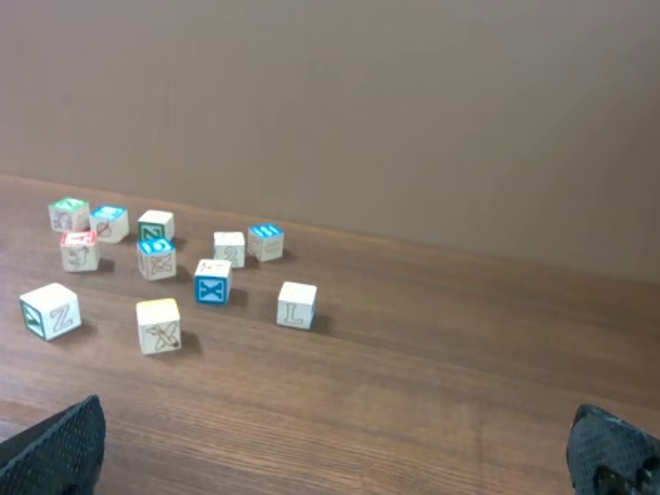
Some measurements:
does the point at 350,360 sit further than 60 centimetres away from the lens
Write 1 for yes and 0 for no. 0
How far is the point at 104,348 from me, looking through this camera, in cm? Round it. Say it as you would aloud. Thirty-eight centimetres.
Find the depth of the point at 482,125. (in cm) Round it. Say it as you would aloud. Fifty-six centimetres.
Where along the depth axis is the cubes at 211,280, counting from the camera, in cm? Round it. Say it as you would aloud. Forty-four centimetres.
